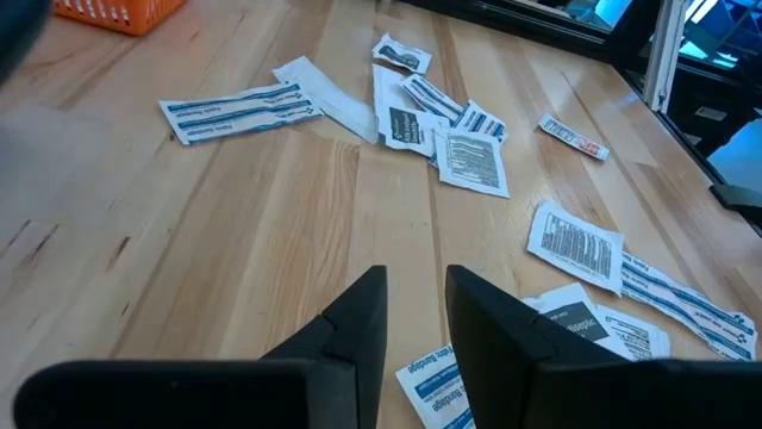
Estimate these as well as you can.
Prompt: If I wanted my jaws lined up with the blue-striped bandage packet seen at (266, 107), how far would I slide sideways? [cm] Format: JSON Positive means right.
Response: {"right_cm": -8.4}

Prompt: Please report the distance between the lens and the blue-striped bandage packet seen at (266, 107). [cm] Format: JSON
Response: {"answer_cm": 24.1}

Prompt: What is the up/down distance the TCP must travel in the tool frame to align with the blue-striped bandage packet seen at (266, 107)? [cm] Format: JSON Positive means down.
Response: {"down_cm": -3.8}

